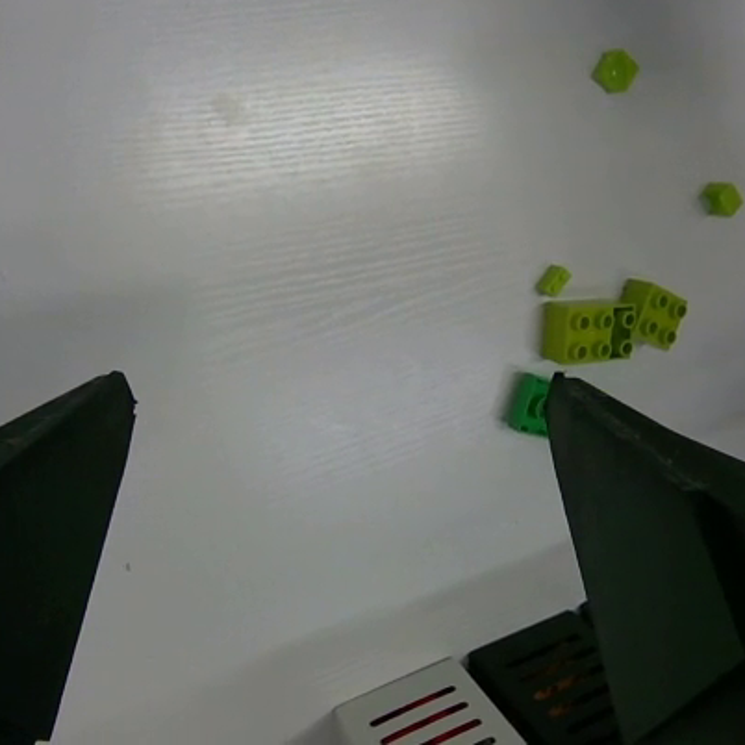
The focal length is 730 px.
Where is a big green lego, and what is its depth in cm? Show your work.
Location: (660, 308)
Edges: (640, 339), (660, 287)
Apparent span = √((660 − 640)² + (339 − 287)²) = 56 px
Actual span ≈ 3.1 cm
Distance = focal length × actual span / apparent span = 730 × 3.1 / 56 = 40.4 cm
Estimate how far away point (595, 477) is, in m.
0.12
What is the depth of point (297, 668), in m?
0.37
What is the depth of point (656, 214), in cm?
41.8
